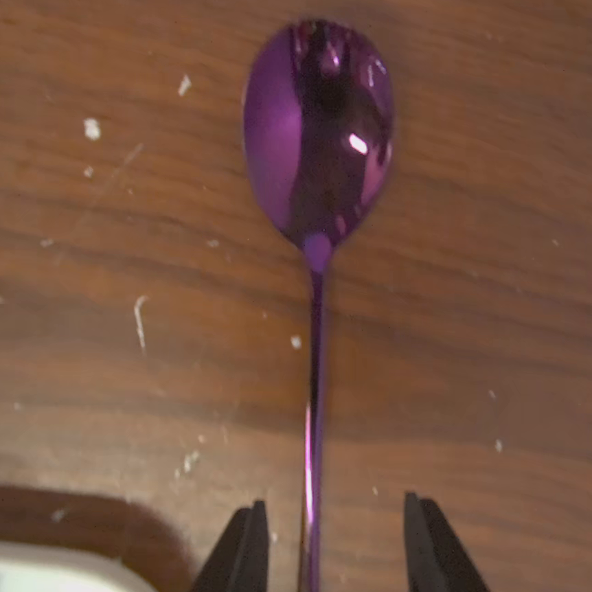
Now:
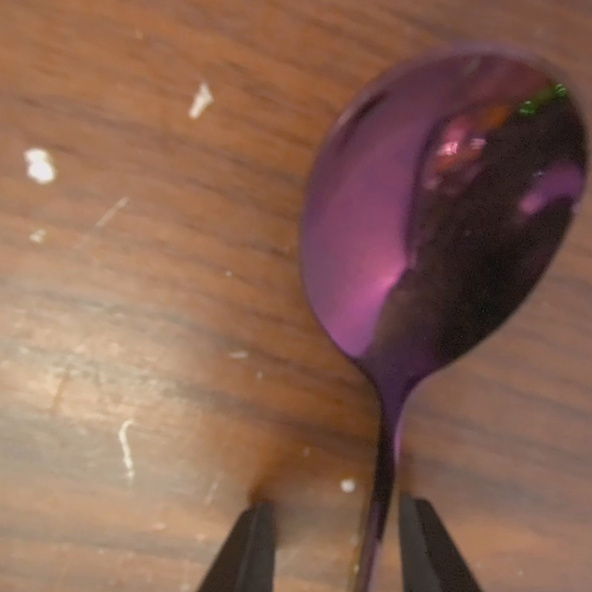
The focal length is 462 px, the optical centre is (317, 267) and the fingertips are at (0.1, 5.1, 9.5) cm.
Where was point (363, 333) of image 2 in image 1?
[285, 209]
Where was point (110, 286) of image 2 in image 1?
[132, 201]
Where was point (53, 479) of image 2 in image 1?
[88, 353]
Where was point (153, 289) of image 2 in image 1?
[158, 201]
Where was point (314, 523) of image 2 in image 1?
[276, 378]
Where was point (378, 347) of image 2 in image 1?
[297, 220]
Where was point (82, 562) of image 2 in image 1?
[105, 430]
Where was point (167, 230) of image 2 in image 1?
[167, 162]
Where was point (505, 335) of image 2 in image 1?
[384, 215]
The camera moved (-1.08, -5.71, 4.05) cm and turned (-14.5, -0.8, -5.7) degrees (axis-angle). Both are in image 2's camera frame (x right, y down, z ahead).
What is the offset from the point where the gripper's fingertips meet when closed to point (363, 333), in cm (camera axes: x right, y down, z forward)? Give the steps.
Match in image 1: (285, 209)
Lens distortion: small
Without the rotation = (285, 209) rotated by (14.5, 0.8, 5.7) degrees = (302, 81)
Disparity in y = 81 - 333 = -252 px
Pixels from centre = 81 - 267 = -186 px
Depth = (focal length * move down - pixels from centre * move ahead) / disparity = (462 * (-5.71) - (-186) * 4.05) / (-252) = (-2638.02 - (-753.3)) / (-252) = -1884.72 / (-252) = 7.5 cm
Right of the camera = (x - centre x) * depth / focal length = (363 - 317) * 7.5 / 462 = 0.7 cm
Down from the camera = (y - centre y) * depth / focal length = (333 - 267) * 7.5 / 462 = 1.1 cm
Offset = (right, down, depth) - fingertips = (0.7, 1.1, 7.5) - (0.1, 5.1, 9.5) = (0.6, -4.0, -2.0) cm
Would the fingertips close on that exact spot? no
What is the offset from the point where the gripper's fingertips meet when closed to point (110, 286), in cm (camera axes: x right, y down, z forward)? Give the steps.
Match in image 1: (132, 201)
Lens distortion: small
Without the rotation = (132, 201) rotated by (14.5, 0.8, 5.7) degrees = (140, 56)
Disparity in y = 56 - 286 = -230 px
Pixels from centre = 56 - 267 = -211 px
Depth = (focal length * move down - pixels from centre * move ahead) / disparity = (462 * (-5.71) - (-211) * 4.05) / (-230) = (-2638.02 - (-854.55)) / (-230) = -1783.47 / (-230) = 7.8 cm
Right of the camera = (x - centre x) * depth / focal length = (110 - 317) * 7.8 / 462 = -3.5 cm
Down from the camera = (y - centre y) * depth / focal length = (286 - 267) * 7.8 / 462 = 0.3 cm
Offset = (right, down, depth) - fingertips = (-3.5, 0.3, 7.8) - (0.1, 5.1, 9.5) = (-3.6, -4.8, -1.7) cm
Would the fingertips close on that exact spot? no
